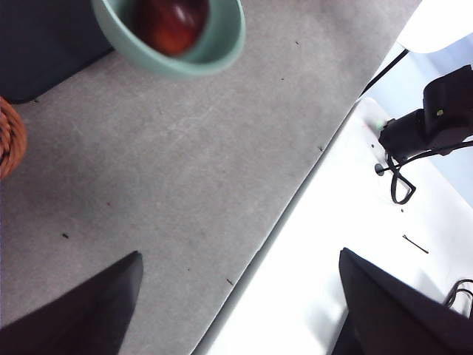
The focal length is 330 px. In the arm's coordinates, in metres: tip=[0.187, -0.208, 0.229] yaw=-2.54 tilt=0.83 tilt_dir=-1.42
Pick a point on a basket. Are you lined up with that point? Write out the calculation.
Basket: at (12, 127)
Where the gripper would land if it went straight down: (142, 289)
Error right in the picture ≈ -0.110 m
Error up in the picture ≈ 0.100 m
Picture right, in the arm's axes = (cos(yaw), sin(yaw)) = (cos(-2.54), sin(-2.54)) = (-0.824, -0.566)
Picture up, in the arm's axes = (-sin(yaw), cos(yaw)) = (0.566, -0.824)
Move = error right × picture right + error up × picture up = -0.110 × (-0.824, -0.566) + 0.100 × (0.566, -0.824) = (0.147, -0.020) m
Goal = tip + move = (0.187, -0.208) + (0.147, -0.020) = (0.334, -0.228) m
Length of the move = √(0.147² + (-0.020)²) = 0.148 m
Lined up (within 0.02 m)? 0.148 ≥ 0.02, so no
